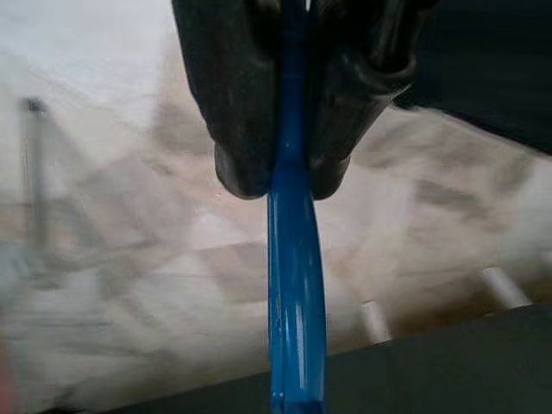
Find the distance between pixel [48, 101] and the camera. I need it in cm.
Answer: 74.9
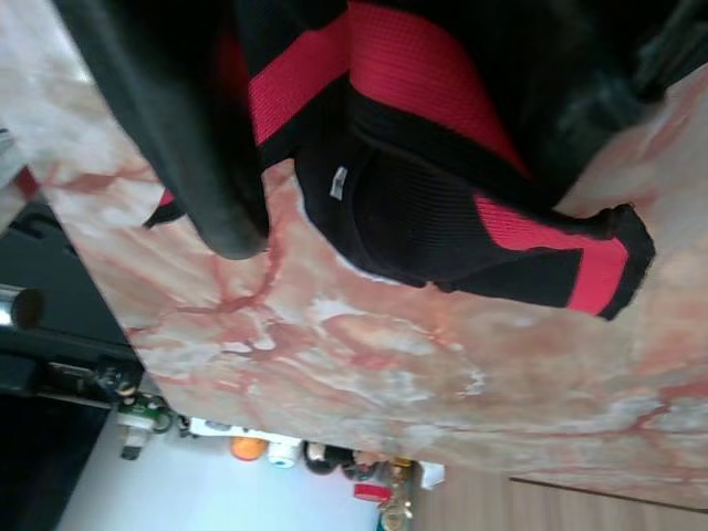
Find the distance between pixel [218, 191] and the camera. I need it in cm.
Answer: 6.5
